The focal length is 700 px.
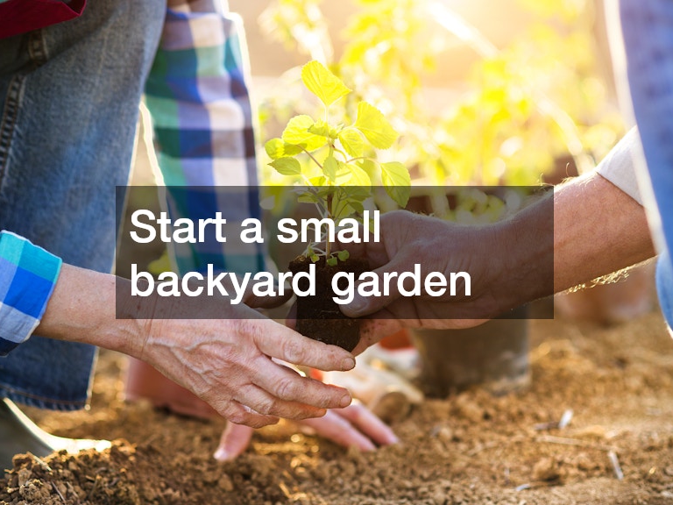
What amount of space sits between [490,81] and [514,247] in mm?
1158

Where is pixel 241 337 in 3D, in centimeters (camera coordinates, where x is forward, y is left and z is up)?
(122, 17, -15)

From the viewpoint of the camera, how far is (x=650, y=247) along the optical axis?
129 cm

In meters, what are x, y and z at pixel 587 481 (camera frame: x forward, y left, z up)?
(1.47, -0.53, -0.48)

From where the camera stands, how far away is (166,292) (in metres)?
1.25

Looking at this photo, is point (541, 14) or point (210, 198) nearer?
point (210, 198)

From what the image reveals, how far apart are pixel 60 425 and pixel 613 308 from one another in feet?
6.78

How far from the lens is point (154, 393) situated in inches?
80.7

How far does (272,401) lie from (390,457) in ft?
1.65

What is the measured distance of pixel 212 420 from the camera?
202 cm

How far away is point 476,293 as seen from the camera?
139 cm

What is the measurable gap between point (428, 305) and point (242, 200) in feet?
1.95

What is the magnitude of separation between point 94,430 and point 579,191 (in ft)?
4.71

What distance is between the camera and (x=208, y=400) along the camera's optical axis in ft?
4.20

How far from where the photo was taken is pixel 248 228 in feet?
5.87

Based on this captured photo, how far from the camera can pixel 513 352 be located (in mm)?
2074

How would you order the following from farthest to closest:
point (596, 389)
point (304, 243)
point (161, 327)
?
1. point (596, 389)
2. point (304, 243)
3. point (161, 327)

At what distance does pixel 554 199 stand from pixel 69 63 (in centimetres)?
109

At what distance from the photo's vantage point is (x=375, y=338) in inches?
58.6

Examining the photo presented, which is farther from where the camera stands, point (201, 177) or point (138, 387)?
point (138, 387)

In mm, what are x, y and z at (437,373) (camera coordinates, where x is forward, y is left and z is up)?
(2130, -307, -368)

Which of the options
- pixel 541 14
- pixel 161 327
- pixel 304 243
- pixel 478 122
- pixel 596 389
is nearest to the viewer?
pixel 161 327
